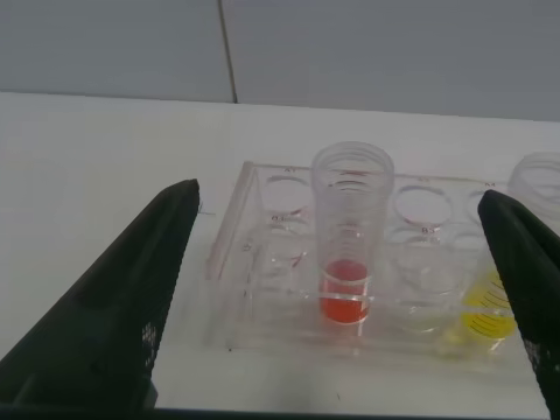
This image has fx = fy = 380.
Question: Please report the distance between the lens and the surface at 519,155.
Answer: About 0.316 m.

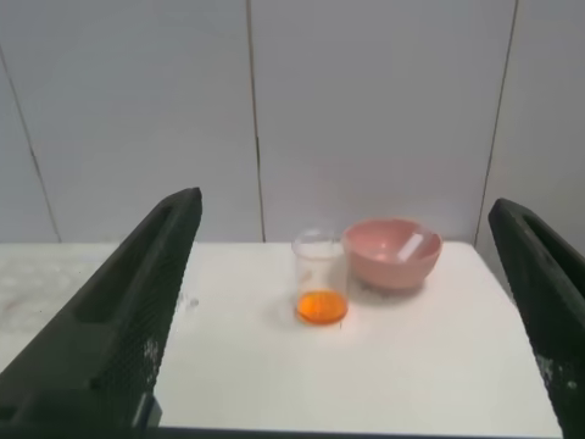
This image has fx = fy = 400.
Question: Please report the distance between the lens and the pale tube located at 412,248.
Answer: About 0.627 m.

